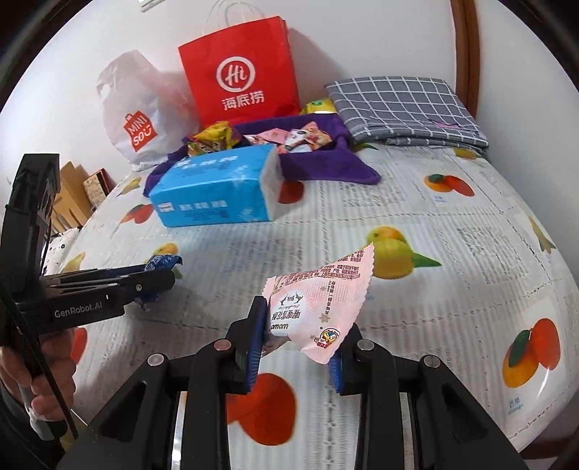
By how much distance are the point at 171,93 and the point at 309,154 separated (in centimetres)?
41.7

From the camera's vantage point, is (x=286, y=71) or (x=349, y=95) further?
(x=349, y=95)

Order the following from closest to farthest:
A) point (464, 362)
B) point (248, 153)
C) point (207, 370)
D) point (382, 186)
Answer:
point (207, 370) → point (464, 362) → point (248, 153) → point (382, 186)

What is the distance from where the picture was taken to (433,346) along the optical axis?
125 mm

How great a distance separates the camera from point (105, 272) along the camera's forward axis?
0.488 feet

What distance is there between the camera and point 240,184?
0.688 ft

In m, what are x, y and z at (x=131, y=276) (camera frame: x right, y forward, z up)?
(-0.117, 0.128, -0.022)

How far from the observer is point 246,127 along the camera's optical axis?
17.05 inches

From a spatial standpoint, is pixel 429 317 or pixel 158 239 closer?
pixel 429 317

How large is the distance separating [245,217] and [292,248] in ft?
0.23

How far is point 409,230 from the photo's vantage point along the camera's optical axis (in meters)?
0.20

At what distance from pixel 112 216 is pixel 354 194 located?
448 millimetres

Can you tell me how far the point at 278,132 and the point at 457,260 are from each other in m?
0.33

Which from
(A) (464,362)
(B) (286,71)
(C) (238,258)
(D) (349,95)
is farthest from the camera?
(D) (349,95)

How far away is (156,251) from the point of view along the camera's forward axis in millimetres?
239

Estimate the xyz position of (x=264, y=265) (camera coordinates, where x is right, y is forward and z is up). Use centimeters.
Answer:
(-2.7, 20.0, -1.8)

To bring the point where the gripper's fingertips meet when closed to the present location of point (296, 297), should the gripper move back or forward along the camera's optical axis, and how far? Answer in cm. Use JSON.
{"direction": "back", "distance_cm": 3.2}

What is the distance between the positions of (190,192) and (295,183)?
0.440 feet

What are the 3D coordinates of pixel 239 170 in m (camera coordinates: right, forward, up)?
(-0.056, 0.213, 0.077)

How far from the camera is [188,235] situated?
0.811 feet

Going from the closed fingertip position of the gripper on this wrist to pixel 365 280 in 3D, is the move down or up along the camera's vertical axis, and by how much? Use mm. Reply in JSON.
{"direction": "up", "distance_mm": 23}

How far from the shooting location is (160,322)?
6.65 inches

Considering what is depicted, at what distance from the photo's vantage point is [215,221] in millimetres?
249

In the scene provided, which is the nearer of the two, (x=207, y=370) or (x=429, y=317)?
(x=207, y=370)

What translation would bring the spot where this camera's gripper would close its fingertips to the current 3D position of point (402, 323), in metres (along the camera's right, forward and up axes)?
(0.078, 0.013, -0.020)

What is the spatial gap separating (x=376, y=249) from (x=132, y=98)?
566mm

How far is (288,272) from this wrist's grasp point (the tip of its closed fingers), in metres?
0.06
